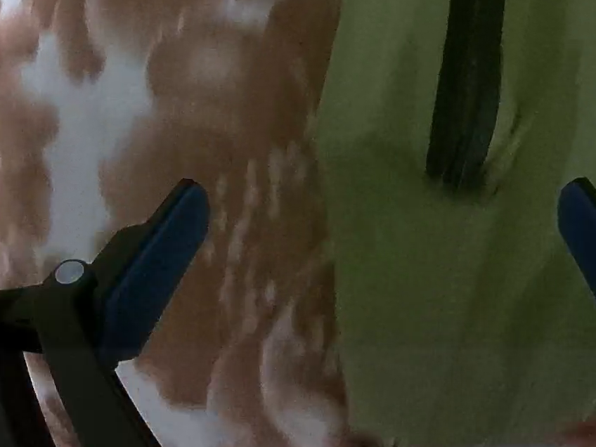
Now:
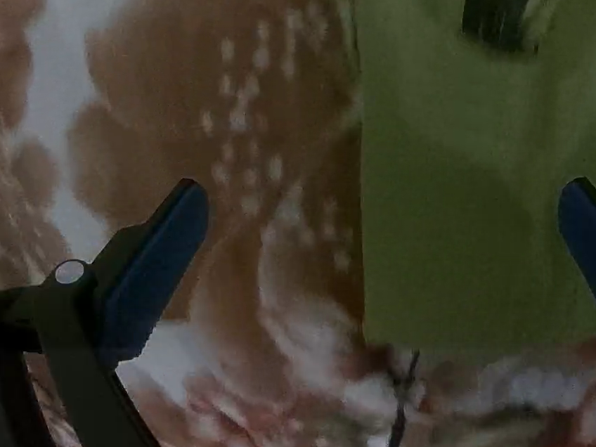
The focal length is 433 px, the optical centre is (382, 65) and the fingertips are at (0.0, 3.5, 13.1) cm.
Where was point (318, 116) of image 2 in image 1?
[302, 248]
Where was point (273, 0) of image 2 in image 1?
[257, 141]
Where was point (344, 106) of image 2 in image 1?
[324, 239]
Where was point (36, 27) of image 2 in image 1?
[51, 149]
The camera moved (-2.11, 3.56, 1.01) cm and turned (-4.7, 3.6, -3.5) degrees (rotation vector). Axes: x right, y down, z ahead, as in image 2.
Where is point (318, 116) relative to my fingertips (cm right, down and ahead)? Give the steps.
Match in image 1: (302, 248)
Lens distortion: too large to triangulate
Depth by eye ≈ 13.7 cm
Right of the camera = (x - centre x) × depth / focal length = (318 - 382) × 13.7 / 433 = -2.0 cm
Down from the camera = (y - centre y) × depth / focal length = (116 - 65) × 13.7 / 433 = 1.6 cm
Offset = (right, down, depth) - fingertips = (-2.0, 1.6, 13.7) - (0.0, 3.5, 13.1) = (-2.0, -1.9, 0.6) cm
Between the fingers? maybe
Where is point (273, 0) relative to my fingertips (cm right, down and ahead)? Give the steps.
Match in image 1: (257, 141)
Lens distortion: small
Without the rotation = (257, 141) rotated by (4.7, -3.6, 3.5) degrees = (225, 97)
Parallax in y = 97 - 0 = 97 px
Pixels from centre = 97 - 65 = 32 px
Depth = (focal length × move down - pixels from centre × move ahead) / parallax = (433 × 3.56 - 32 × 1.01) / 97 = (1541.48 - 32.32) / 97 = 1509.16 / 97 = 15.6 cm
Right of the camera = (x - centre x) × depth / focal length = (273 - 382) × 15.6 / 433 = -3.9 cm
Down from the camera = (y - centre y) × depth / focal length = (0 - 65) × 15.6 / 433 = -2.3 cm
Offset = (right, down, depth) - fingertips = (-3.9, -2.3, 15.6) - (0.0, 3.5, 13.1) = (-3.9, -5.8, 2.5) cm
Between the fingers? no
